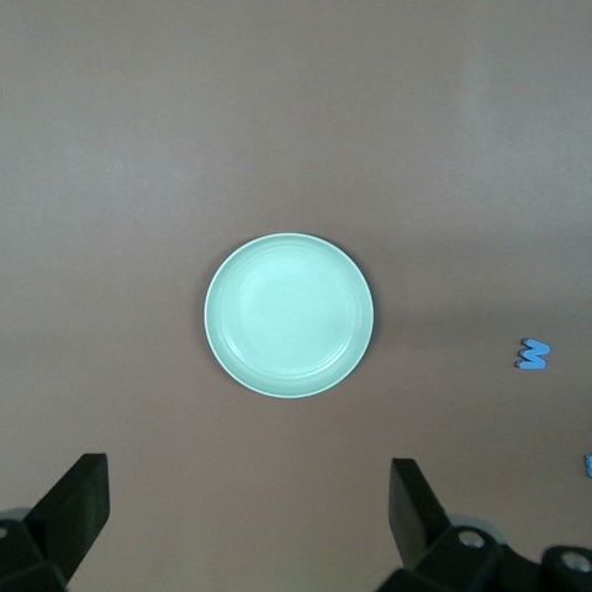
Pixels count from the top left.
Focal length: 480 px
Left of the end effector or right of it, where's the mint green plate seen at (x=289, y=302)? right
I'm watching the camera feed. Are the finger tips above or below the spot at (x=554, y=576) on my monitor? above
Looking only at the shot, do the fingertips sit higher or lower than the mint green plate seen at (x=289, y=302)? lower
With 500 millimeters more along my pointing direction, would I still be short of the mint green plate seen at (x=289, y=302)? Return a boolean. false
